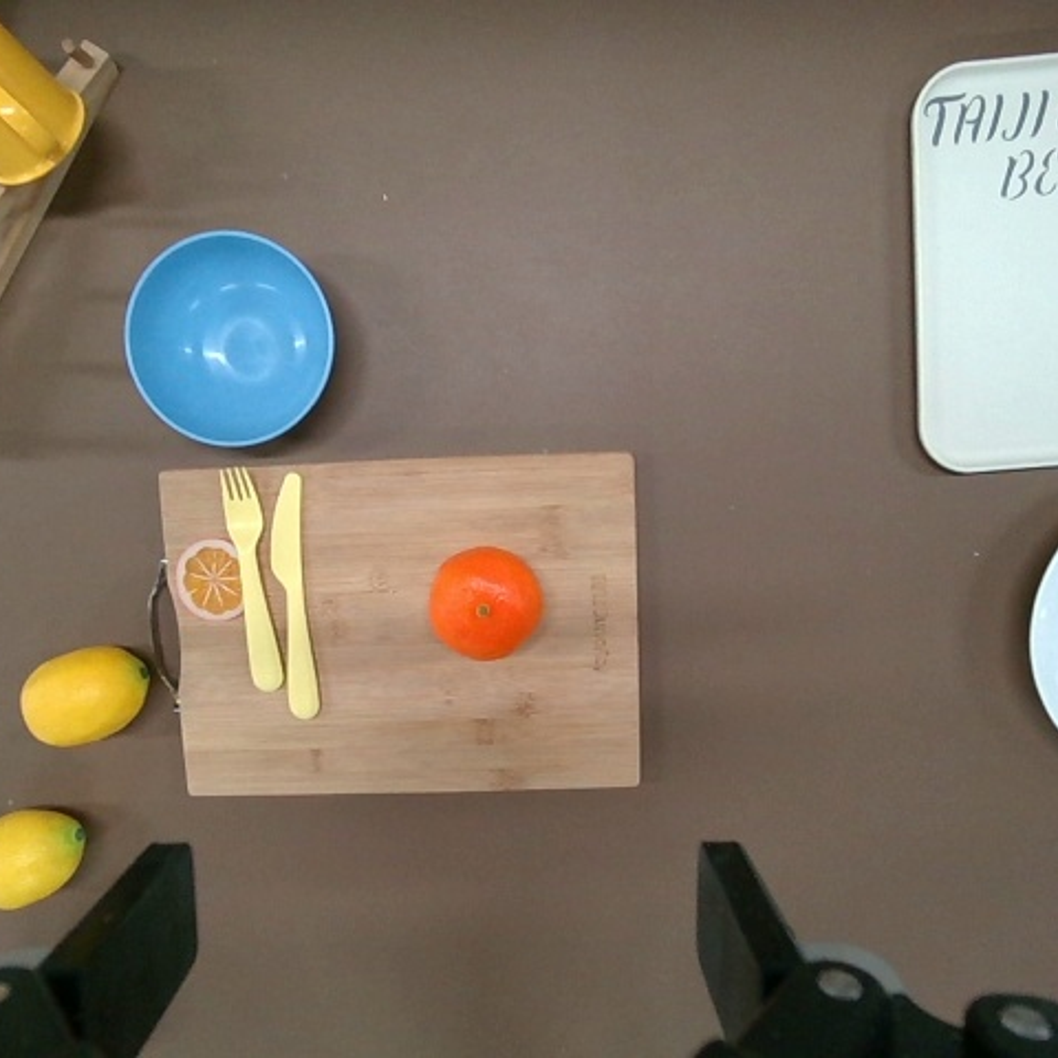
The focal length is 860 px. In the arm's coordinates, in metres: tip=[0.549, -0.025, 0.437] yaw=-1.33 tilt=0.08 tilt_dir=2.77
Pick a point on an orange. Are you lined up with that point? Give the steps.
Orange: pixel (488, 600)
Where the gripper would land: (517, 532)
Offset right in the image: about -0.018 m
Offset up in the image: about -0.034 m
Image right, in the arm's axes = (cos(yaw), sin(yaw)) = (cos(-1.33), sin(-1.33)) = (0.238, -0.971)
Image up, in the arm's axes = (-sin(yaw), cos(yaw)) = (0.971, 0.238)
Move = offset right * image right + offset up * image up = -0.018 * (0.238, -0.971) + (-0.034) * (0.971, 0.238) = (-0.037, 0.009) m
Goal = tip + move = (0.549, -0.025) + (-0.037, 0.009) = (0.512, -0.016) m
Distance to move = sqrt((-0.037)^2 + 0.009^2) = 0.038 m
Lined up (within 0.02 m)? 0.038 >= 0.02, so no
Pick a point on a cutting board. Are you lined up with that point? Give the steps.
Cutting board: pixel (415, 717)
Where the gripper would land: (517, 532)
Offset right in the image: about -0.074 m
Offset up in the image: about -0.131 m
Image right, in the arm's axes = (cos(yaw), sin(yaw)) = (cos(-1.33), sin(-1.33)) = (0.238, -0.971)
Image up, in the arm's axes = (-sin(yaw), cos(yaw)) = (0.971, 0.238)
Move = offset right * image right + offset up * image up = -0.074 * (0.238, -0.971) + (-0.131) * (0.971, 0.238) = (-0.145, 0.041) m
Goal = tip + move = (0.549, -0.025) + (-0.145, 0.041) = (0.404, 0.016) m
Distance to move = sqrt((-0.145)^2 + 0.041^2) = 0.151 m
Lined up (within 0.02 m)? 0.151 >= 0.02, so no
